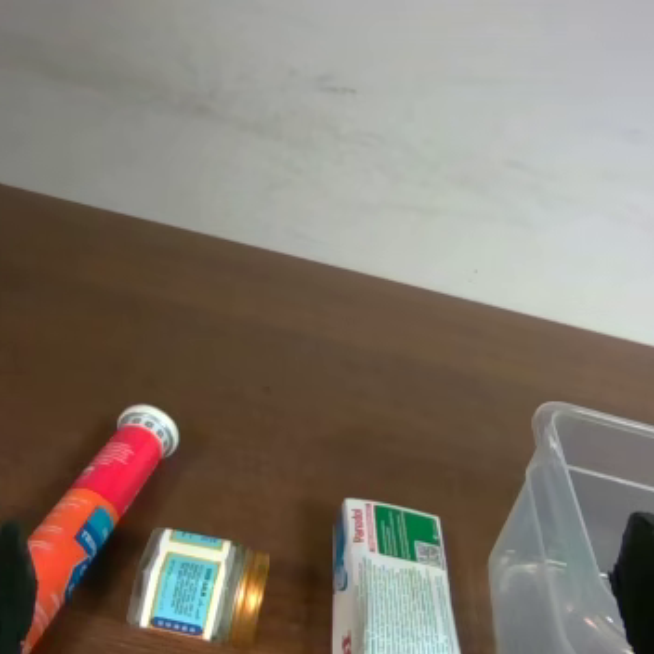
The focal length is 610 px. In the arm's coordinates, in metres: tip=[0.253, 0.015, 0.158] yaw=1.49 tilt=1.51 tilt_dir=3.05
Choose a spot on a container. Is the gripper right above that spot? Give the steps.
Container: pixel (203, 575)
Spot straight below the gripper: below the image
Gap right in the image: about -0.019 m
Gap up in the image: about 0.095 m
Image right, in the arm's axes = (cos(yaw), sin(yaw)) = (cos(1.49), sin(1.49)) = (0.081, 0.997)
Image up, in the arm's axes = (-sin(yaw), cos(yaw)) = (-0.997, 0.081)
Move = gap right * image right + gap up * image up = -0.019 * (0.081, 0.997) + 0.095 * (-0.997, 0.081) = (-0.096, -0.011) m
New position = tip + move = (0.253, 0.015) + (-0.096, -0.011) = (0.157, 0.004) m
Length of the move = sqrt((-0.096)^2 + (-0.011)^2) = 0.097 m
Lined up (within 0.02 m)? 0.097 >= 0.02, so no
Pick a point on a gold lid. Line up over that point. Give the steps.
Gold lid: pixel (248, 597)
Spot straight below the gripper: below the image
Gap right in the image: about 0.001 m
Gap up in the image: about 0.090 m
Image right, in the arm's axes = (cos(yaw), sin(yaw)) = (cos(1.49), sin(1.49)) = (0.081, 0.997)
Image up, in the arm's axes = (-sin(yaw), cos(yaw)) = (-0.997, 0.081)
Move = gap right * image right + gap up * image up = 0.001 * (0.081, 0.997) + 0.090 * (-0.997, 0.081) = (-0.090, 0.008) m
New position = tip + move = (0.253, 0.015) + (-0.090, 0.008) = (0.163, 0.023) m
Length of the move = sqrt((-0.090)^2 + 0.008^2) = 0.090 m
Lined up before the move (within 0.02 m)? 0.090 >= 0.02, so no
